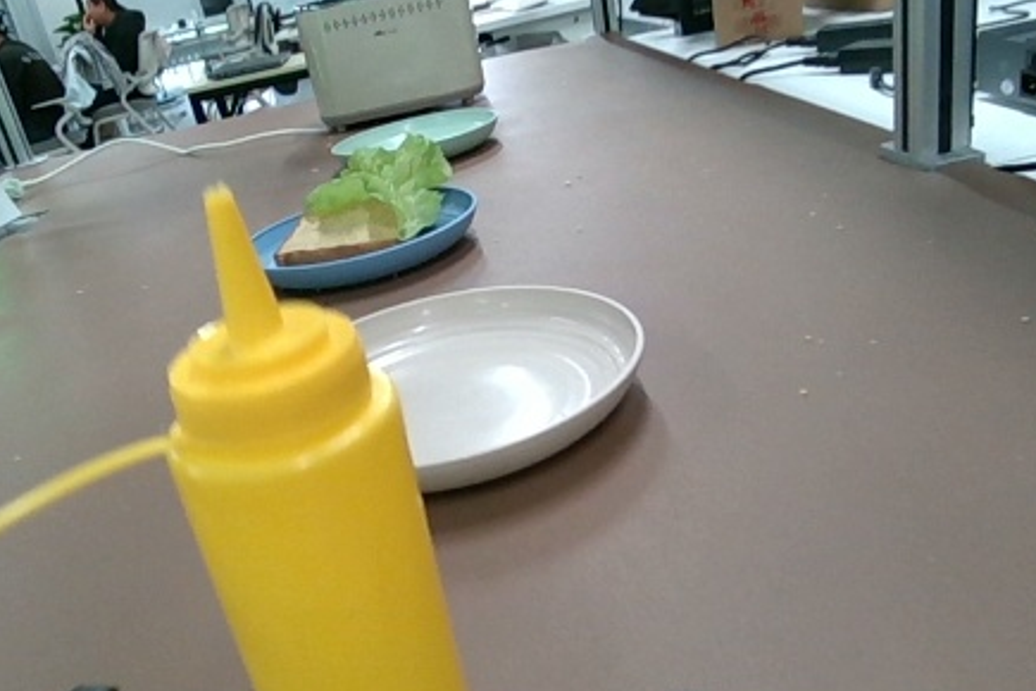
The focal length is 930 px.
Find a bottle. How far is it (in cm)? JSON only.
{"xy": [289, 439], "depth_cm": 16.6}
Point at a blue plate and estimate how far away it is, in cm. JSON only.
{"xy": [363, 268], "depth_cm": 66.7}
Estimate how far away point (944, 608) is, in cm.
28.1
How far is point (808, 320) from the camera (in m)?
0.482
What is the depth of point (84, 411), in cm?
57.1
